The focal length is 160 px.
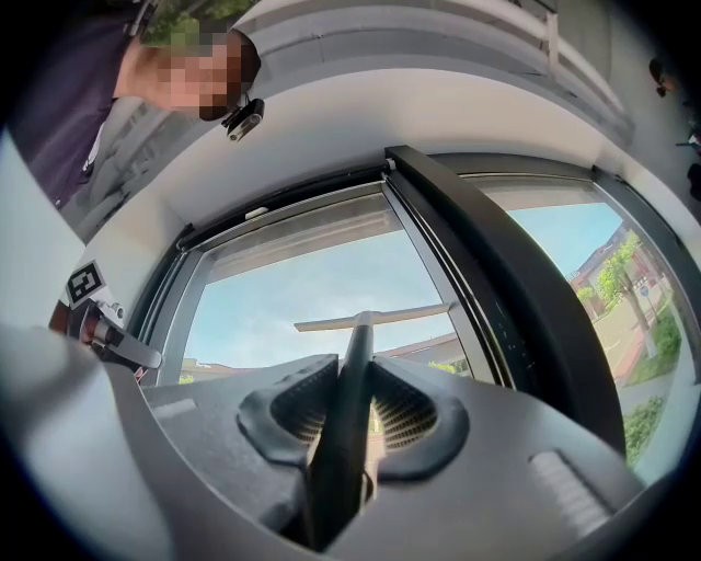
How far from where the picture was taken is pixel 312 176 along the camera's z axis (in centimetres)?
42.7

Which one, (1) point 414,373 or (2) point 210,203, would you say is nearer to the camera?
(1) point 414,373

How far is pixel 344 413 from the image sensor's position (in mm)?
82

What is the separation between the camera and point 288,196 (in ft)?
1.194

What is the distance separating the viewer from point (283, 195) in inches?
14.28

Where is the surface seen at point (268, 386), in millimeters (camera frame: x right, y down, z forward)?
(-38, 46, 63)

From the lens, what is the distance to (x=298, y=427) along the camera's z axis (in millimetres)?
67

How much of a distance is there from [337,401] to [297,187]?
43.0 cm

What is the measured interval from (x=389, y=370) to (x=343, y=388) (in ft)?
0.107

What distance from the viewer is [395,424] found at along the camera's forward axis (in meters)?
0.078

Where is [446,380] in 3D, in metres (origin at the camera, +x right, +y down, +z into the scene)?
(0.045, 0.049, 0.070)

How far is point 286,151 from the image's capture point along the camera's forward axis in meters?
0.359

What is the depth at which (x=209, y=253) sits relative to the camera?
453 mm

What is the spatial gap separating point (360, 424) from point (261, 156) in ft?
1.840

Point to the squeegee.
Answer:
(372, 319)

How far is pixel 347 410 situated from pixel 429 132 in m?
0.582

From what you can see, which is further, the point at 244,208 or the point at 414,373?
the point at 244,208
